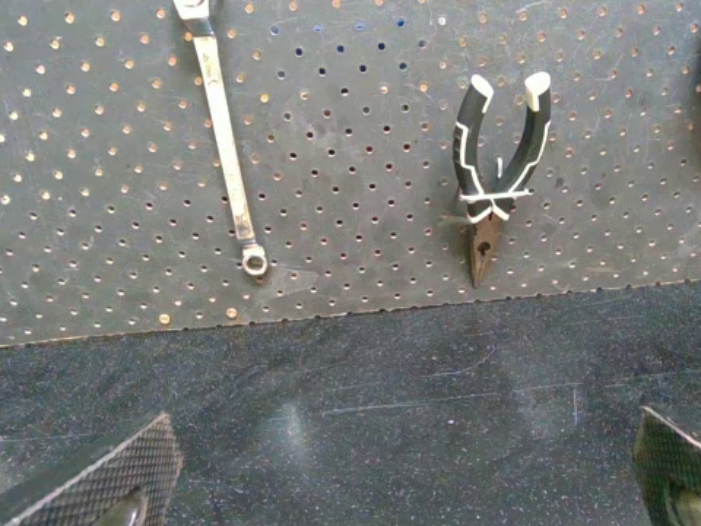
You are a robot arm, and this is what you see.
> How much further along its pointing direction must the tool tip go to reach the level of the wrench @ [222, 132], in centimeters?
23.3 centimeters
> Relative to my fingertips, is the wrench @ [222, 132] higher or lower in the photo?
Higher
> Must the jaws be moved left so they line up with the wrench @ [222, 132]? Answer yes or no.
Yes
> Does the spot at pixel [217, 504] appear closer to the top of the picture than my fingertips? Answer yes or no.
No
